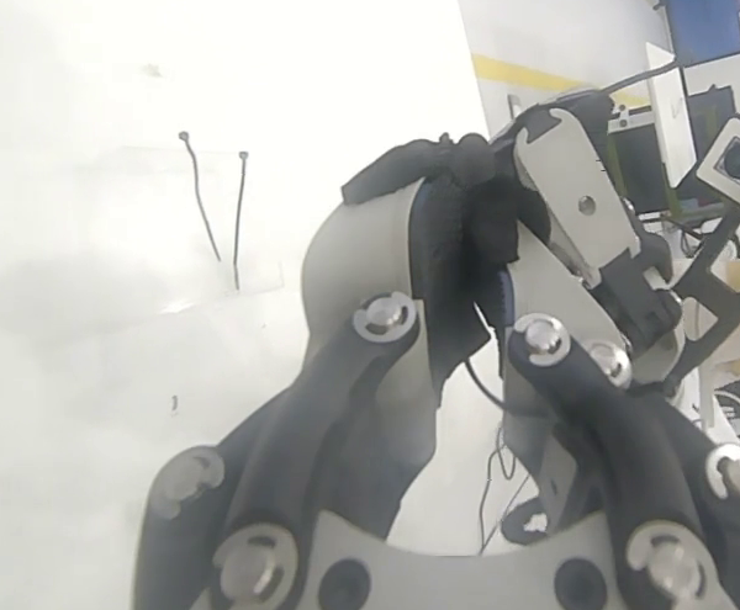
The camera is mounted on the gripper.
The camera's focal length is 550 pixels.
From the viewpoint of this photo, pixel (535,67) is 2611 mm away.
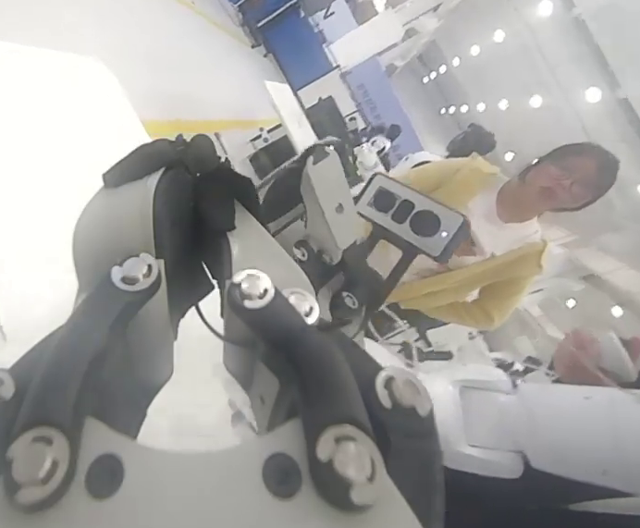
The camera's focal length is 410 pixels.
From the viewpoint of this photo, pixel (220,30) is 4298 mm away.
